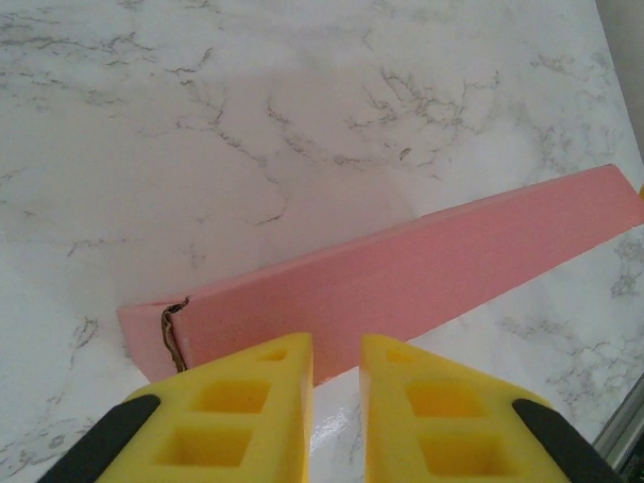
### Compute the distance along the gripper's forward axis from the finger tips to the pink sheet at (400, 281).
around 24 mm

### sideways move needed to align with the pink sheet?
right by 17 mm

### How far vertically does the pink sheet sit from the gripper's forward line, in the gripper's own frame?
up by 4 mm

